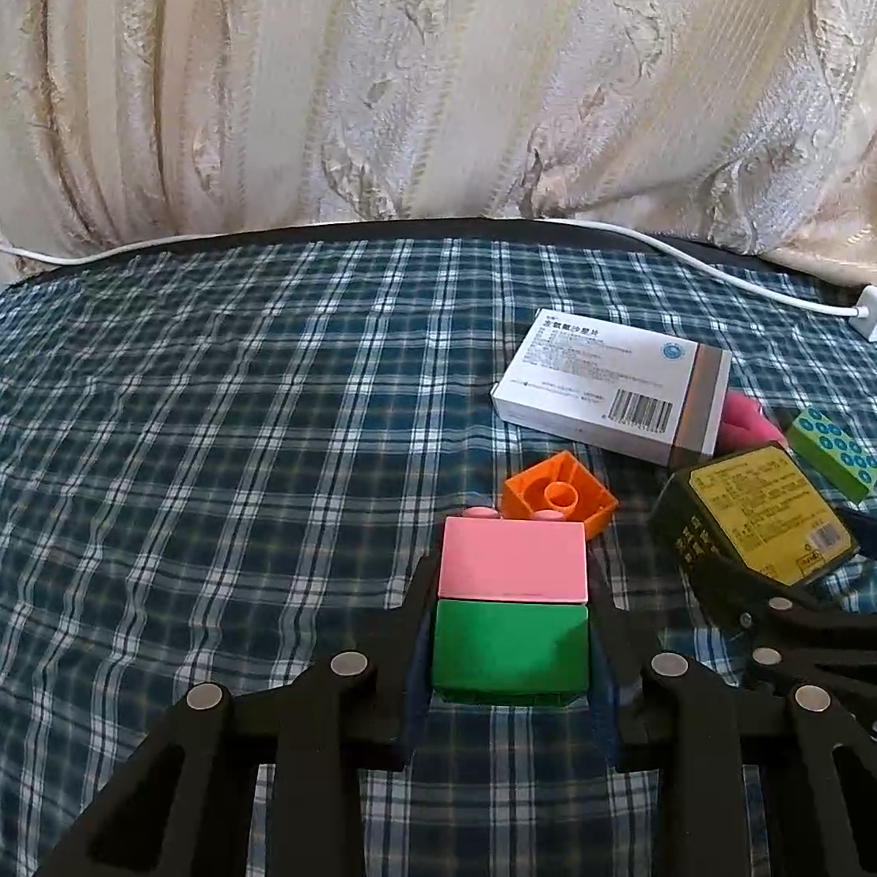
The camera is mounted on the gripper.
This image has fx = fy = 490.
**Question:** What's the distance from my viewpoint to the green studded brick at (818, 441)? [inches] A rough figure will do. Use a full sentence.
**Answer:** The distance between the lens and the green studded brick at (818, 441) is 9in.

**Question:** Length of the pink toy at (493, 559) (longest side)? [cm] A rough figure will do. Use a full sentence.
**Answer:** The estimated length of the pink toy at (493, 559) is 3cm.

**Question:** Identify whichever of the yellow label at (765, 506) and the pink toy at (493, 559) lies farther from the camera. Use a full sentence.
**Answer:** Between the yellow label at (765, 506) and the pink toy at (493, 559), the object deeper in the scene is the yellow label.

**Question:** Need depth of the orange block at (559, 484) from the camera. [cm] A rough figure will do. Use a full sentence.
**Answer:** The orange block at (559, 484) appears at a camera distance of 18cm.

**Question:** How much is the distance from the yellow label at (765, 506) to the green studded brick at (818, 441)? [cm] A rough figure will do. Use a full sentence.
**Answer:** The distance separating the yellow label at (765, 506) and the green studded brick at (818, 441) is roughly 9cm.

